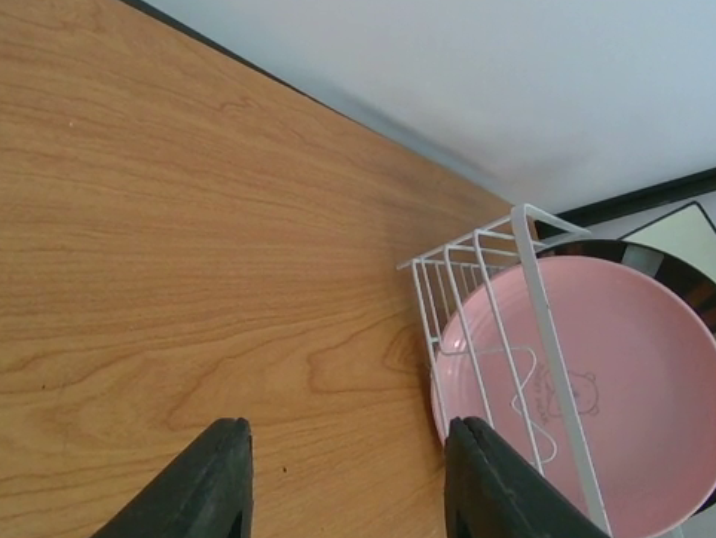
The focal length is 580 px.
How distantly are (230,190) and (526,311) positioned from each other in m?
0.241

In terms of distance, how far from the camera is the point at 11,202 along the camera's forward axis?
0.691 feet

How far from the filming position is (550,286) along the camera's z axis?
1.416 ft

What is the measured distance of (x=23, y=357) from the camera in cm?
20.2

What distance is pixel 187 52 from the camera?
318 mm

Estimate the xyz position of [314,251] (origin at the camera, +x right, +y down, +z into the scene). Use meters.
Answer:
(-0.029, -0.011, 0.381)

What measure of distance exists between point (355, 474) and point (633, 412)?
208 mm

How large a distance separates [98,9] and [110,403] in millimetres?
186

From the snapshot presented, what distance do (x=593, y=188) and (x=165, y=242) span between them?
0.749 metres

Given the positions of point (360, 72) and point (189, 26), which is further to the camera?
point (360, 72)

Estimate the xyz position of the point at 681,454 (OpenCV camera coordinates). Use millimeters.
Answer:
(216, 124, 400)

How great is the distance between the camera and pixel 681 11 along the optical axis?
0.422m

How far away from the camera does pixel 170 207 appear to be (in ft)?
0.918

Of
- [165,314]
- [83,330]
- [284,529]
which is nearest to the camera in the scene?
[83,330]

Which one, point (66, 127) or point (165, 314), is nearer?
point (66, 127)

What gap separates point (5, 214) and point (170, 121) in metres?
0.108

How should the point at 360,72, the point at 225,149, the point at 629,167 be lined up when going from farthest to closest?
the point at 629,167
the point at 360,72
the point at 225,149

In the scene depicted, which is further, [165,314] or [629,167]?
[629,167]

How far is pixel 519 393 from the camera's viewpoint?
15.67 inches

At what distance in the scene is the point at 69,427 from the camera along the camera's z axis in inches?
8.27

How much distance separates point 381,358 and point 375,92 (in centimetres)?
21.6

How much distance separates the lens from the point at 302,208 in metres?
0.382

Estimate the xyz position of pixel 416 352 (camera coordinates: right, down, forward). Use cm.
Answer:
(4.6, 6.7, 47.1)
